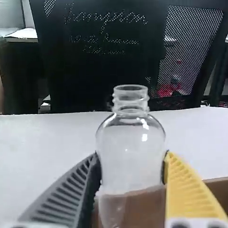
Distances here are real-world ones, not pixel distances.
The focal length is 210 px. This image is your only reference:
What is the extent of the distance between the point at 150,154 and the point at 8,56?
1.556 m

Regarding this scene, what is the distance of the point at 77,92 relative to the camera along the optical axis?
1.853 ft

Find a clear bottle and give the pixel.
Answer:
(130, 142)

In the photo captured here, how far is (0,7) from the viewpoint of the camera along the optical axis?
5.026 ft

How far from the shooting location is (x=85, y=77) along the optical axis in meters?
0.545

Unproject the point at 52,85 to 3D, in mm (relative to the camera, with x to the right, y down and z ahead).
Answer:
(-155, -71, 548)

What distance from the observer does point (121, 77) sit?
0.552 metres

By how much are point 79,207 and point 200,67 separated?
0.561m

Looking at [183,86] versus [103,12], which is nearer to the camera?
[103,12]

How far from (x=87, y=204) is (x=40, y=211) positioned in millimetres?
18

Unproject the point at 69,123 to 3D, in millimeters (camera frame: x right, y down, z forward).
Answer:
(-75, 16, 365)

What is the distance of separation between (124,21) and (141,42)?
0.202 ft

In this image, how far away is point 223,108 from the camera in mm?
430

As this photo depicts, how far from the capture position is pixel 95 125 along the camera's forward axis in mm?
360

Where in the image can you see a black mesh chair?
(129, 52)

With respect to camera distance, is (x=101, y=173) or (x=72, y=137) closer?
(x=101, y=173)

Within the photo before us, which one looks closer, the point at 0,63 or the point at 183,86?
the point at 183,86

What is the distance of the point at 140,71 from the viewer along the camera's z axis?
21.51 inches

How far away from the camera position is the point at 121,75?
0.549 meters
